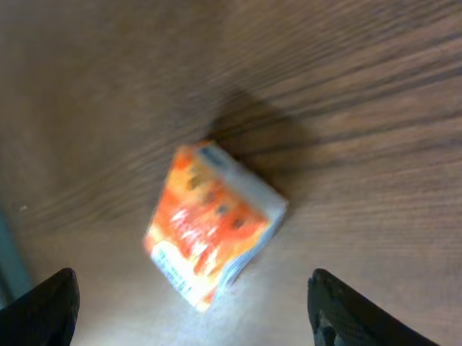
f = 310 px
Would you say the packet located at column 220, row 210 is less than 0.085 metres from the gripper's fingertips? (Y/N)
Y
